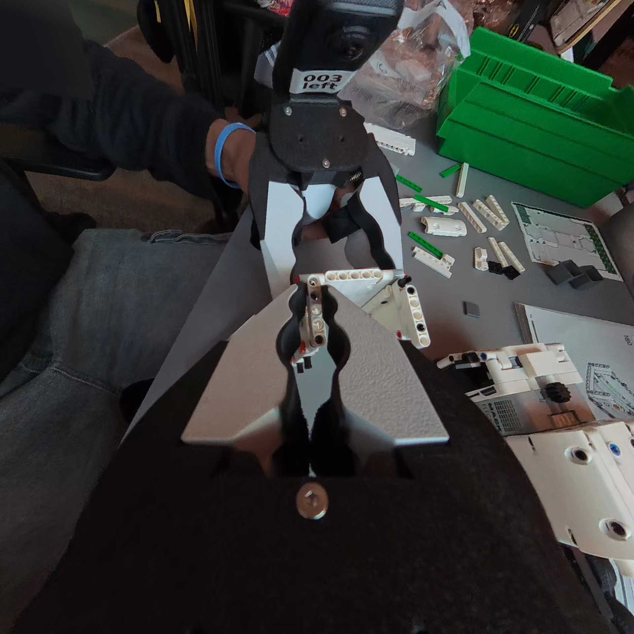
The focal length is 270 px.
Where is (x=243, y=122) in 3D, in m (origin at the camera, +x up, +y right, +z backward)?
(0.771, -0.289, -1.051)

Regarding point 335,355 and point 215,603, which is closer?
point 215,603

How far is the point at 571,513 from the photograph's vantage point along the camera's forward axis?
0.468ft

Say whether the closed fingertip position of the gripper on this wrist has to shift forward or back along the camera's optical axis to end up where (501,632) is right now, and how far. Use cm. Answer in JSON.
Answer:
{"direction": "back", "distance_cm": 11.6}

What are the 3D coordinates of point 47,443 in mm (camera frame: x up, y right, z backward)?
(-138, -295, -291)

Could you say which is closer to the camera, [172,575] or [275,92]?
[172,575]

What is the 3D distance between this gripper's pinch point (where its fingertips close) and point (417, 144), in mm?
420

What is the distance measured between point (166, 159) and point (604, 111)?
0.72 meters

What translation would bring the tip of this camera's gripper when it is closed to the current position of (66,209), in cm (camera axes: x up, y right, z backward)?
(41.9, -100.9, -92.0)

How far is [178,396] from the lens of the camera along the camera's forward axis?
75 millimetres

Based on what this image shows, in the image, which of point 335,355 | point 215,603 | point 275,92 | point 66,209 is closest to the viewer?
point 215,603

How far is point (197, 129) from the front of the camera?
0.28 meters

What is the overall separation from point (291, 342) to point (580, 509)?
177 millimetres

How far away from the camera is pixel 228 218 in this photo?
105.7cm

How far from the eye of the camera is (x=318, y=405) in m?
0.22

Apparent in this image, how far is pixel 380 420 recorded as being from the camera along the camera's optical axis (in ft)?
0.22

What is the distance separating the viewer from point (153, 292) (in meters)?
0.40

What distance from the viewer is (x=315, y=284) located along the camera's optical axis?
6.36 inches

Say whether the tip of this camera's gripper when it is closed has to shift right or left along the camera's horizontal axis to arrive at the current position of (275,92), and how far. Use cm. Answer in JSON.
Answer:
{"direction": "left", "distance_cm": 2.9}

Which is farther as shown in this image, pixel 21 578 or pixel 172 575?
pixel 21 578

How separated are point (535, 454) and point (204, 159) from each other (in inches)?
14.97

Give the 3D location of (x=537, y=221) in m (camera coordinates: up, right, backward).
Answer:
(0.144, 0.329, -0.398)

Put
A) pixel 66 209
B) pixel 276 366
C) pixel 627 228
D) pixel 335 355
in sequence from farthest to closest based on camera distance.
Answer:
pixel 66 209 → pixel 627 228 → pixel 335 355 → pixel 276 366

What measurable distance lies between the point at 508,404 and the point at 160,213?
54.36 inches

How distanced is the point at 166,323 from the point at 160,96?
0.28 metres

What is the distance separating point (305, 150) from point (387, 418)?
0.592 ft

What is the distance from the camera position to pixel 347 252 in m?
0.24
